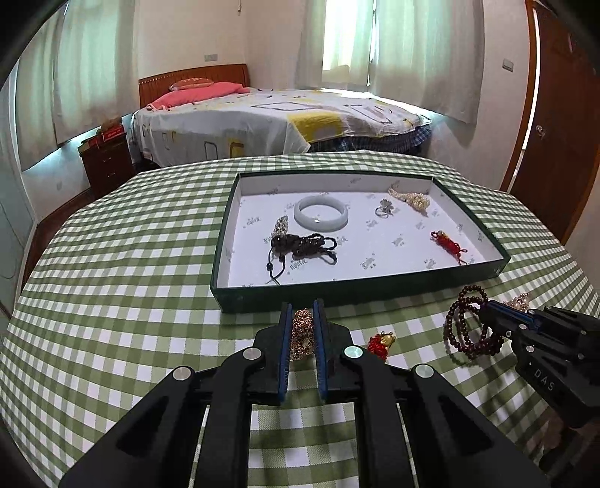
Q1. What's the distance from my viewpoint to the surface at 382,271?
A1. 0.224 meters

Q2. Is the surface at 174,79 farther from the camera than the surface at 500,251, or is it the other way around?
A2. the surface at 174,79

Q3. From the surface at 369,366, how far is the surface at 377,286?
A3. 0.120 meters

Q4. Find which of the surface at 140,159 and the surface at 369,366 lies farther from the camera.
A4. the surface at 140,159

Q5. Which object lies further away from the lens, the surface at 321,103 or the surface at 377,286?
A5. the surface at 321,103

